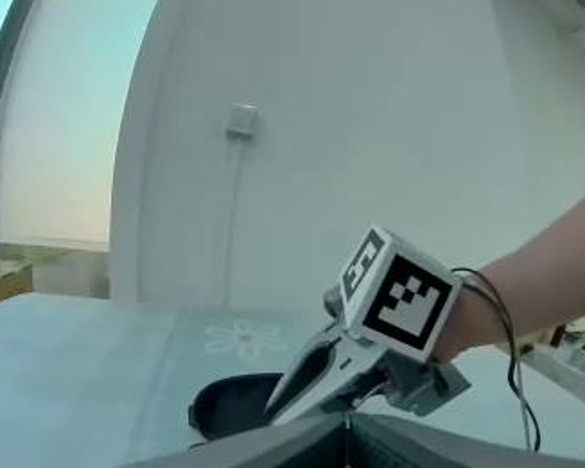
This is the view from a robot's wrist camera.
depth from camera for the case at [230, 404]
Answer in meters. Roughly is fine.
0.28 m
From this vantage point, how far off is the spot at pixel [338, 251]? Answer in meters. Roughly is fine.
0.91 m
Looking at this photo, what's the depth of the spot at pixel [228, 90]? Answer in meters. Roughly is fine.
0.84 m
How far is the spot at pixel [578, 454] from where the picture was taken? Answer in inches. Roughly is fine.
6 in
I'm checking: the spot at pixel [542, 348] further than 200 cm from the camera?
no
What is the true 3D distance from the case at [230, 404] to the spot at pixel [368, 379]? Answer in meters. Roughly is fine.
0.18 m
